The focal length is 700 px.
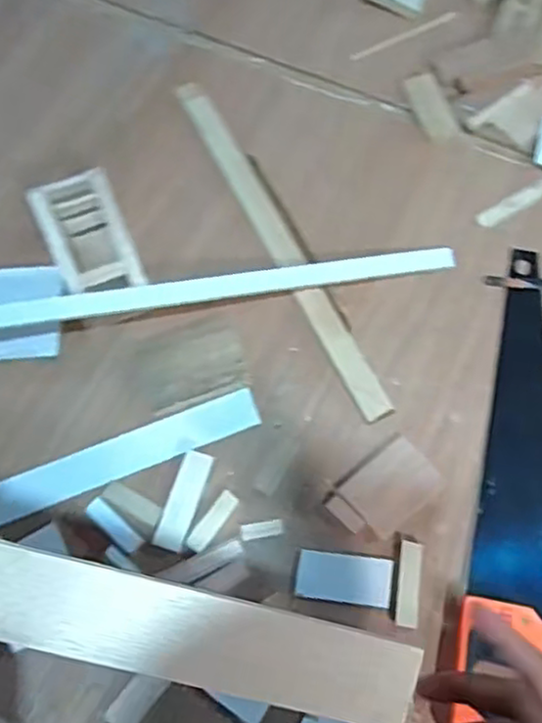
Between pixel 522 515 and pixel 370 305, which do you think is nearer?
pixel 522 515

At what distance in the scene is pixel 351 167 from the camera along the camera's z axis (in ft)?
2.75

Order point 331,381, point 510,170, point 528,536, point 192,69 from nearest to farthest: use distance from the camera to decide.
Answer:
1. point 528,536
2. point 331,381
3. point 510,170
4. point 192,69

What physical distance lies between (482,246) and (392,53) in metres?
0.31

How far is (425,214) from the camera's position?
0.81m

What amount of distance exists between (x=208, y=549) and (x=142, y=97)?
0.57 meters

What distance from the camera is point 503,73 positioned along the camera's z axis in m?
0.87

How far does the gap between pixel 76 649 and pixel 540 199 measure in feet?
2.32

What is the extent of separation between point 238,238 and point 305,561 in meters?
0.37

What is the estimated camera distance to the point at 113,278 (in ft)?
2.44

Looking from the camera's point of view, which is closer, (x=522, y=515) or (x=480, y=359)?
(x=522, y=515)

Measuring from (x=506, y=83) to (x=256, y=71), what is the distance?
32.3 cm

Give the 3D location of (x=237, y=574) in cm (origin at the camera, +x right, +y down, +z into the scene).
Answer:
(-3.2, 20.2, 66.6)

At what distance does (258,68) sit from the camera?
92.6cm

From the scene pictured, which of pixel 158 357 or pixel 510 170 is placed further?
pixel 510 170

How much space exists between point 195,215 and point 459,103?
1.184 feet

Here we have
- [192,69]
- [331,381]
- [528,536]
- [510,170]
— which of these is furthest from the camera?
[192,69]

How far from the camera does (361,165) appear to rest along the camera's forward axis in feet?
2.75

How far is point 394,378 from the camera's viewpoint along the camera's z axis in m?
0.73

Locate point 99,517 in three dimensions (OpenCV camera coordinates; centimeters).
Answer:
(-16.5, 15.0, 68.7)

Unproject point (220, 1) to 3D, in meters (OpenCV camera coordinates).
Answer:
(-0.069, -0.497, 0.968)

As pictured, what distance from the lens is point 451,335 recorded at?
75.1cm

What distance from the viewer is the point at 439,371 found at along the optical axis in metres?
0.73
